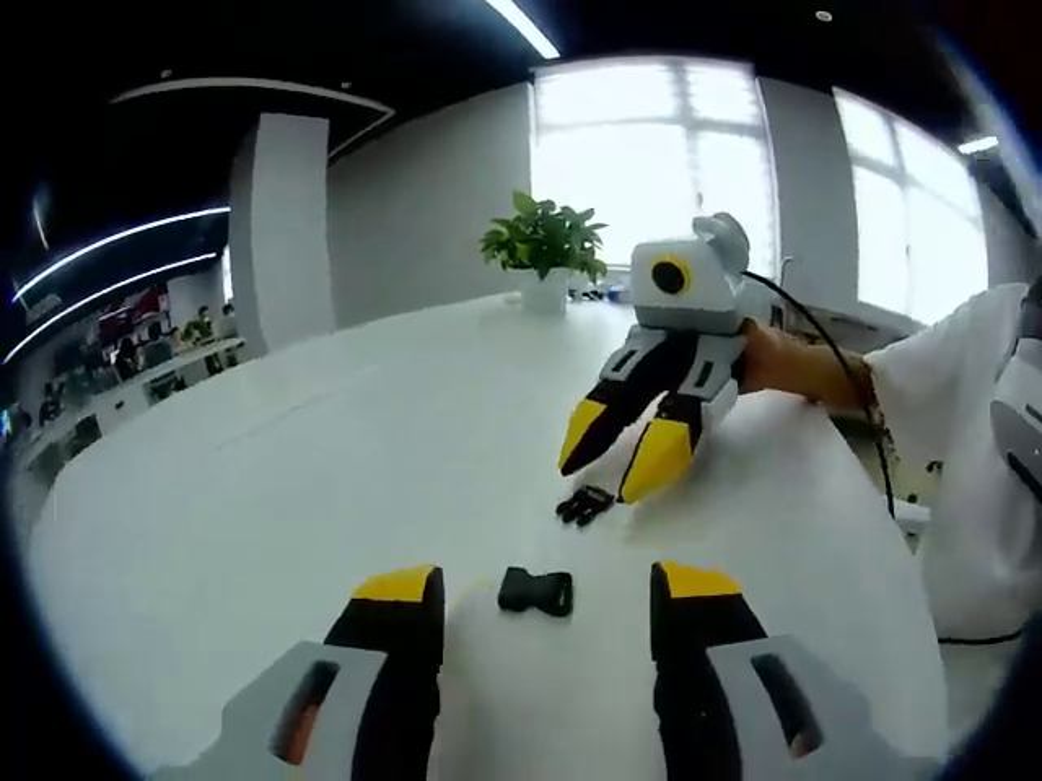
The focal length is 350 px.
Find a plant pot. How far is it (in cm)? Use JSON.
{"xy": [544, 293], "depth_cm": 93.8}
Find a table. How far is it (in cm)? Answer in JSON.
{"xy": [293, 490], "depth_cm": 20.3}
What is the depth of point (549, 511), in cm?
19.0
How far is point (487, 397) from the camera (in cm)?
35.5
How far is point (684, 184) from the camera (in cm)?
183.0
